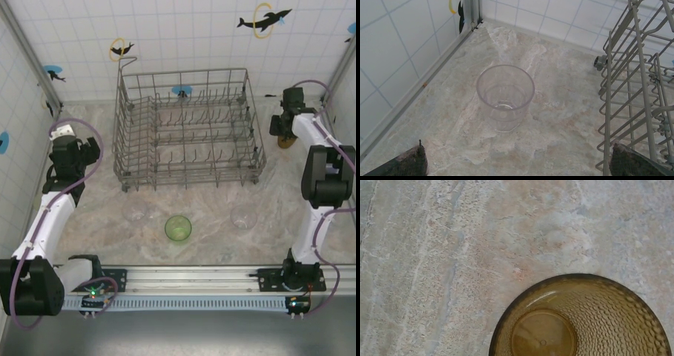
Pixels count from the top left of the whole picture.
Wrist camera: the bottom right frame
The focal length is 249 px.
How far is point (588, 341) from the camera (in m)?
0.16
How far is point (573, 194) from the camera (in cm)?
18.8
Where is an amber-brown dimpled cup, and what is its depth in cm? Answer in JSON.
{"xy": [581, 354], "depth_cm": 16.4}
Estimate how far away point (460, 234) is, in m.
0.19
